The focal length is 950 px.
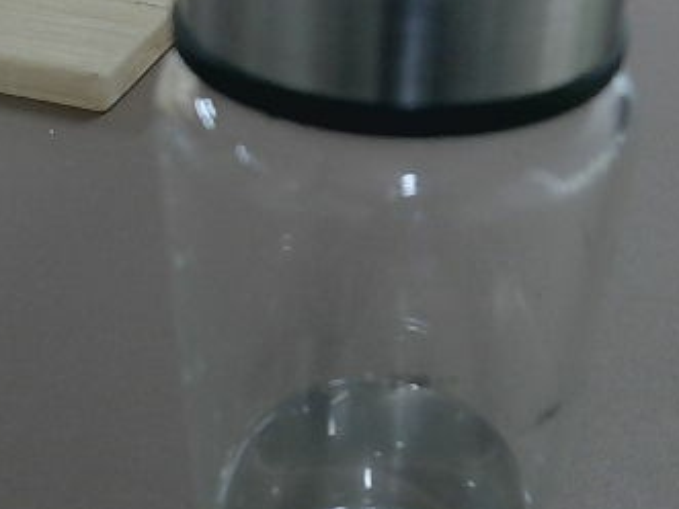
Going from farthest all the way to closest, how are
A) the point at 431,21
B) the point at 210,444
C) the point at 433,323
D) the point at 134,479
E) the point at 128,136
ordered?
the point at 128,136, the point at 134,479, the point at 210,444, the point at 433,323, the point at 431,21

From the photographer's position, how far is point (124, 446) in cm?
24.9

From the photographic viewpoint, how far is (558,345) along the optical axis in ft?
0.427

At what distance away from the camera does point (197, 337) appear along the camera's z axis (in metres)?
0.124

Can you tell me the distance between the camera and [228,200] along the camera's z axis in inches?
4.12

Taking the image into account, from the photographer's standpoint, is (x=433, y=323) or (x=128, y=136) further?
(x=128, y=136)

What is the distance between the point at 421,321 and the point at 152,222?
0.224 m

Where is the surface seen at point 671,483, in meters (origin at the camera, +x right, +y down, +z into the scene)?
(0.085, 0.059, 0.243)

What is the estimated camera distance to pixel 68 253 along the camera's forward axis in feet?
1.009

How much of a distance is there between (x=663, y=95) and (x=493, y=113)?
33.2 cm

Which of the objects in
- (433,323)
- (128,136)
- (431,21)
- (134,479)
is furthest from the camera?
(128,136)

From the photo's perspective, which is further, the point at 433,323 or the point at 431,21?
the point at 433,323

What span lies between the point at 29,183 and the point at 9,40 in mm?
82

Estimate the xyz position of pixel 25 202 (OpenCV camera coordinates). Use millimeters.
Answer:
(-108, -18, 328)

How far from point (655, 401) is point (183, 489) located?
13.1 centimetres

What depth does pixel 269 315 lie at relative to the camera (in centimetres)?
11.1

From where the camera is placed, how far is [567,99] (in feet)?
0.334

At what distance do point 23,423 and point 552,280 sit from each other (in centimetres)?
17.7

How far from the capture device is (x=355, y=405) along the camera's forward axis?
0.380 feet

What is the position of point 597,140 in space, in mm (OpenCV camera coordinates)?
(36, -16, 130)

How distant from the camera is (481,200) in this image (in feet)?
0.341

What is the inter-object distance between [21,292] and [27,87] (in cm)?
11.7

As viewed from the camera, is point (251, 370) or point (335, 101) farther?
point (251, 370)
